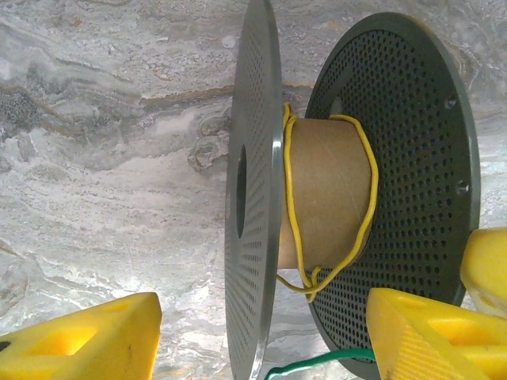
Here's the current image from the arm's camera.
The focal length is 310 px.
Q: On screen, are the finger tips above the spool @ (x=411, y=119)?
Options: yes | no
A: no
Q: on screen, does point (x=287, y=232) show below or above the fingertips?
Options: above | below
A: above
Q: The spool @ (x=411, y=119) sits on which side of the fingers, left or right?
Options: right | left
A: right
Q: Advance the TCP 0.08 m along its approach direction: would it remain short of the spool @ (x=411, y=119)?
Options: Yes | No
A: No
